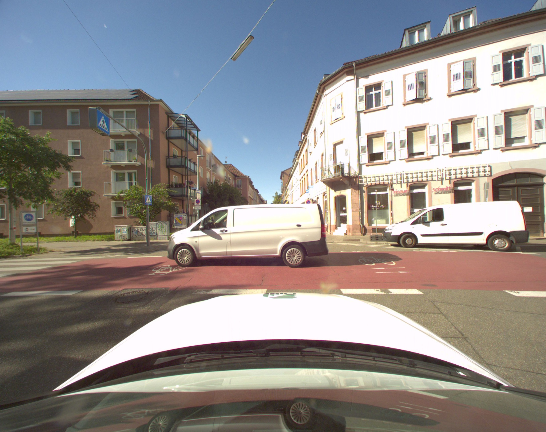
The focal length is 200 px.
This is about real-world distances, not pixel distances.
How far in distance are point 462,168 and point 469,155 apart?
0.83 metres

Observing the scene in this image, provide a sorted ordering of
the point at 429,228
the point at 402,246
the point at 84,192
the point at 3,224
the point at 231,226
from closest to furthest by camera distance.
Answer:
the point at 231,226 < the point at 429,228 < the point at 402,246 < the point at 84,192 < the point at 3,224

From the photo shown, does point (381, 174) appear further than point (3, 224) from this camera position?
No

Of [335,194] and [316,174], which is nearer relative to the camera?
[335,194]

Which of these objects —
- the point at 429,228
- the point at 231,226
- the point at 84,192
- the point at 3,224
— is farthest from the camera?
the point at 3,224

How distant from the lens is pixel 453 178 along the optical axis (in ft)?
41.6

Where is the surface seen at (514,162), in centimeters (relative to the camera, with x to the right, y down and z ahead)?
(1354, -291, 1164)

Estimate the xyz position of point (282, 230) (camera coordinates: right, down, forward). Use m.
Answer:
(0.16, 0.46, 6.04)

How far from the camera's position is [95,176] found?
61.0 ft

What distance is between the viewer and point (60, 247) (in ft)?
41.0

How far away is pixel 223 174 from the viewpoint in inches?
1698

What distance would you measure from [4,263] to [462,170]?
23.0m

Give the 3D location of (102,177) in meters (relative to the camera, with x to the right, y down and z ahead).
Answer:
(-15.84, -3.35, 18.58)

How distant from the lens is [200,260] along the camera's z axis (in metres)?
6.36

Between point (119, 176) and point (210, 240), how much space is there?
737 inches

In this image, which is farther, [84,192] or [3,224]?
[3,224]

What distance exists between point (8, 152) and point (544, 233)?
27933mm

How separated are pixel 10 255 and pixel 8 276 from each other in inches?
244

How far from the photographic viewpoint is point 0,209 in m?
18.8

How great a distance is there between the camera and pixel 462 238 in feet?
27.4

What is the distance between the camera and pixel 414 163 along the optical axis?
13.5 m

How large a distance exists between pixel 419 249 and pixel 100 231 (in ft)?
79.2

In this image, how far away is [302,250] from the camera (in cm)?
599
